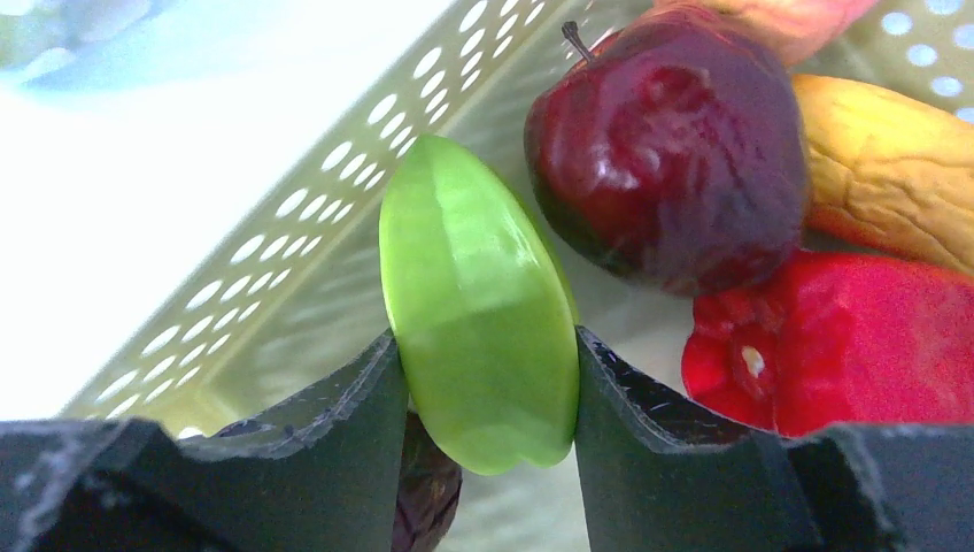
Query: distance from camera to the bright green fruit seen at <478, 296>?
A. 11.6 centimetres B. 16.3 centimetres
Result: A
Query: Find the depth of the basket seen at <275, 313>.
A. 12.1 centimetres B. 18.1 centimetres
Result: B
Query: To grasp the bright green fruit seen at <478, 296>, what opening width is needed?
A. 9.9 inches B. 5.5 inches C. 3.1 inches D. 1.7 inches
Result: D
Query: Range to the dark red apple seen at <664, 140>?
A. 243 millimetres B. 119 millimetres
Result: B
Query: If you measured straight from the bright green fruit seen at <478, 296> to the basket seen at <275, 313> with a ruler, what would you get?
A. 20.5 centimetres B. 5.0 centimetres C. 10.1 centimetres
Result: C
